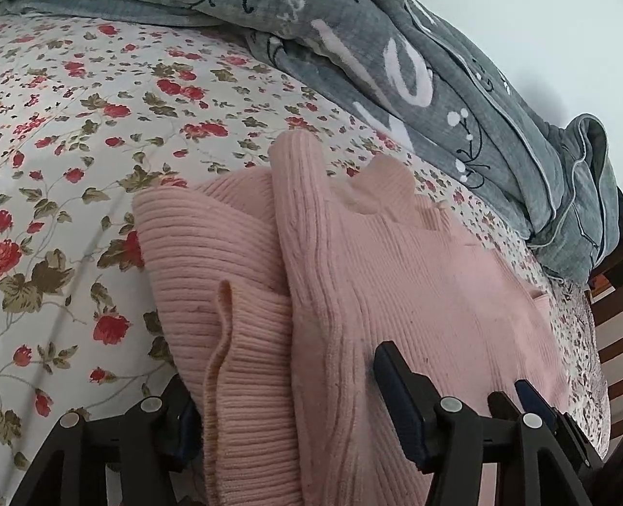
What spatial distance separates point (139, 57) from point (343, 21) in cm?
20.8

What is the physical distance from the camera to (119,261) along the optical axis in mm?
107

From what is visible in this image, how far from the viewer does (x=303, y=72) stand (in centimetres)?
30.2

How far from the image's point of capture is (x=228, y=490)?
58mm

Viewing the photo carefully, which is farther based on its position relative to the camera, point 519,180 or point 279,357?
point 519,180

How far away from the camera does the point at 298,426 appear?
0.264 ft

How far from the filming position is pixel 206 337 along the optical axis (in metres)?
0.085

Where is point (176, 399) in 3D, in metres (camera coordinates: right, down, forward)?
(-0.040, 0.043, 0.074)

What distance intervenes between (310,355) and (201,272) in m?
0.045

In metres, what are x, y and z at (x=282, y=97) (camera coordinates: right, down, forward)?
(-0.028, -0.155, 0.269)

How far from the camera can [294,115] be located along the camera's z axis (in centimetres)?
26.4

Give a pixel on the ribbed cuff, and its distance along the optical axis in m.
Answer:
[248, 370], 0.082 m

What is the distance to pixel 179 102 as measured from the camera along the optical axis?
18.9cm

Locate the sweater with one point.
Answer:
(403, 273)

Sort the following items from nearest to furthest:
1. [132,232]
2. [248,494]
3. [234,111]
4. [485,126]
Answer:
1. [248,494]
2. [132,232]
3. [234,111]
4. [485,126]

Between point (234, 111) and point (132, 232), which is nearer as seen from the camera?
point (132, 232)

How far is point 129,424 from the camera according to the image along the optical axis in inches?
2.29

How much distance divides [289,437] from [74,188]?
145mm

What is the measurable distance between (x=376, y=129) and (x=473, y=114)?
159 millimetres
